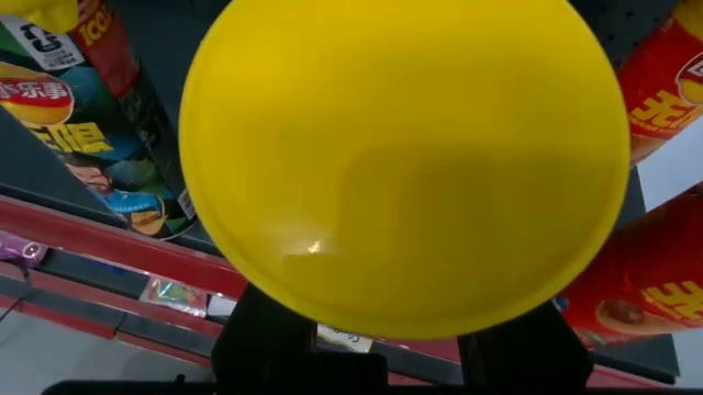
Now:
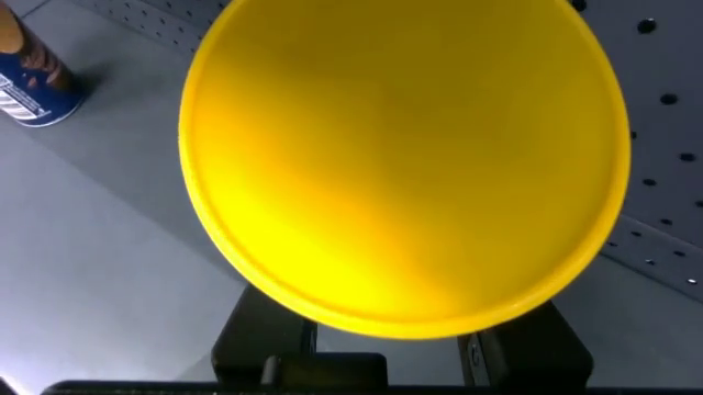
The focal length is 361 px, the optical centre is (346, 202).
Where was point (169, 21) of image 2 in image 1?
out of view
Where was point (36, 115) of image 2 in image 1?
out of view
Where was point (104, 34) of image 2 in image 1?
out of view
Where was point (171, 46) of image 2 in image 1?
out of view
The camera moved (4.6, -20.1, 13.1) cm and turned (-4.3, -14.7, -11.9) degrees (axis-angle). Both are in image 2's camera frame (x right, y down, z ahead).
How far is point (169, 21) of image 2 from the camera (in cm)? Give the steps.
Same point in image 1: out of view, so can't triangulate
Depth by eye ≈ 31.4 cm
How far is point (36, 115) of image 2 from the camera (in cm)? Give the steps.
Same point in image 1: out of view, so can't triangulate
Depth by eye ≈ 31.5 cm
